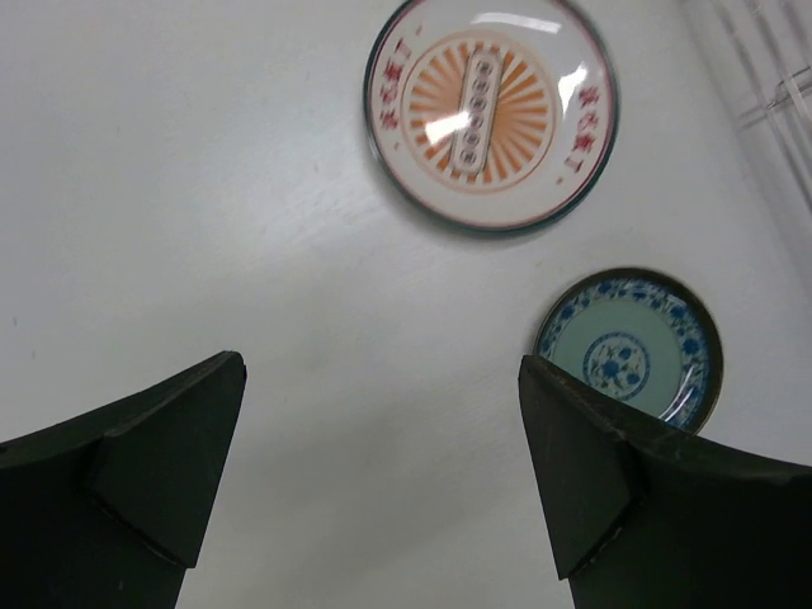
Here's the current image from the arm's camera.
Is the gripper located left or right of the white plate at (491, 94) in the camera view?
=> left
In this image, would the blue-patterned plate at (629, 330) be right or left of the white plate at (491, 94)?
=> right
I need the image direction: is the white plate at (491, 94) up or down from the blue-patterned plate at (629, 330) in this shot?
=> up
